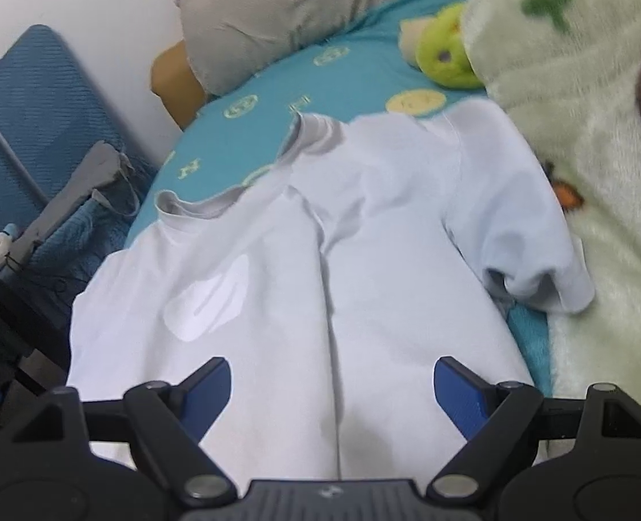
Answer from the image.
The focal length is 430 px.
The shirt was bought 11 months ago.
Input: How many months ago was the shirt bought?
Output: The shirt was bought 11 months ago.
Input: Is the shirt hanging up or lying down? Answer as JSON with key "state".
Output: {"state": "lying down"}
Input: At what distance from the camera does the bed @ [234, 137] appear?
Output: 26.1 inches.
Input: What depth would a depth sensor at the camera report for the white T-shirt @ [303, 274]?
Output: 11.8 inches.
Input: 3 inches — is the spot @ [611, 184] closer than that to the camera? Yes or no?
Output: No.
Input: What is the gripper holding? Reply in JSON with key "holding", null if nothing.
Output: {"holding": null}
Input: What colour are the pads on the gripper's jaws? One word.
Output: Blue
